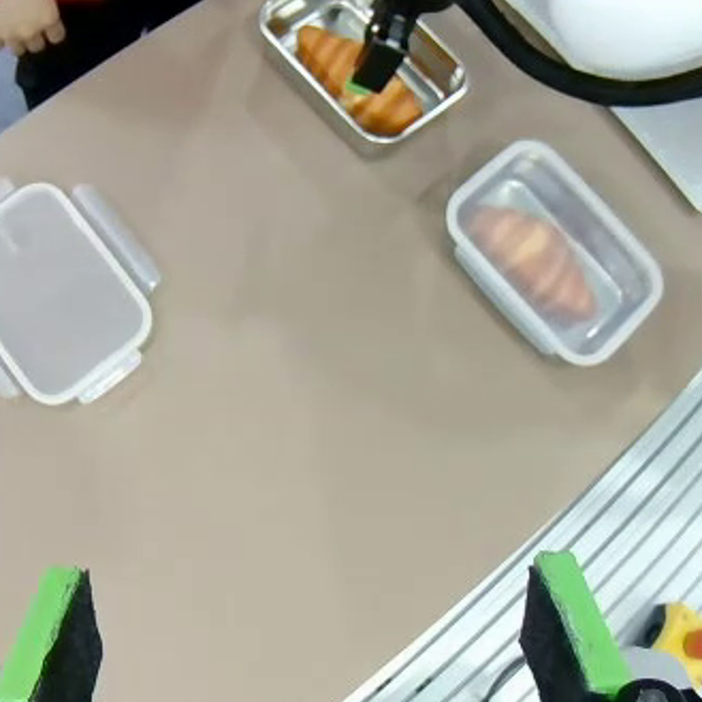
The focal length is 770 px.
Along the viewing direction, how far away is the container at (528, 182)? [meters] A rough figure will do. 0.69 m, roughly.
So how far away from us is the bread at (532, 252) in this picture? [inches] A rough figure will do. Estimated at 26 in.
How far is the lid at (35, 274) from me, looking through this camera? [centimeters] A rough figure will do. The lid at (35, 274) sits about 65 cm away.
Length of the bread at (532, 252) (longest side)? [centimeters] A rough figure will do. About 14 cm, I think.
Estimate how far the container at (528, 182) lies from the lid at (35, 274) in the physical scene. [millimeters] Just about 458 mm.
